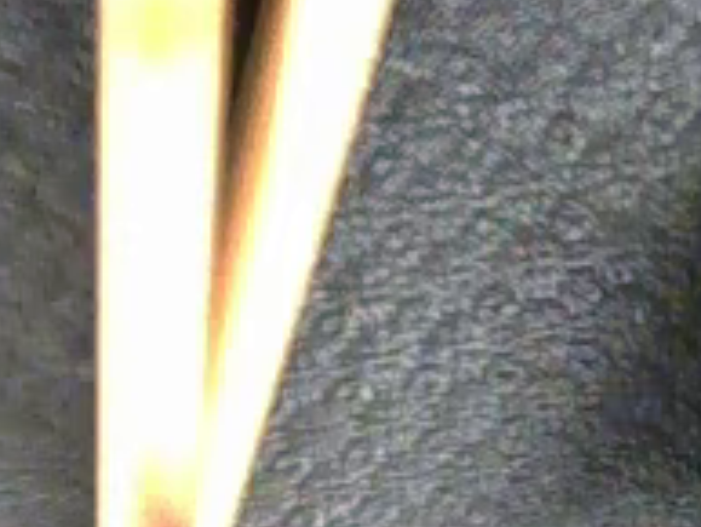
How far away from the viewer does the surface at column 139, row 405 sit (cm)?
9.6 centimetres from the camera.
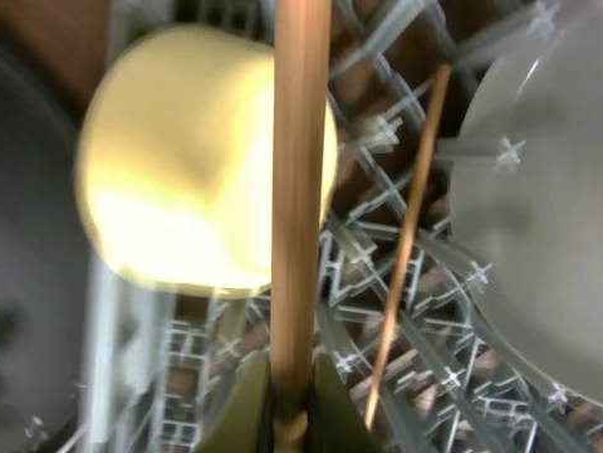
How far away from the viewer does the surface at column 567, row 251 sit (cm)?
20.3 centimetres from the camera.
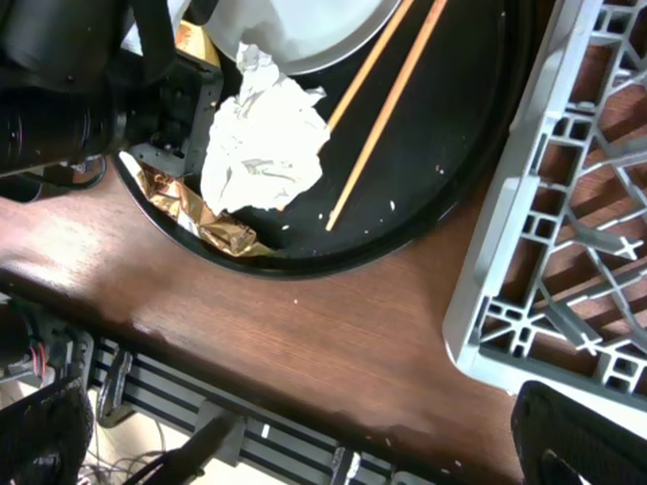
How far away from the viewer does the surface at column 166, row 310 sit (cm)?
41.8 centimetres from the camera.
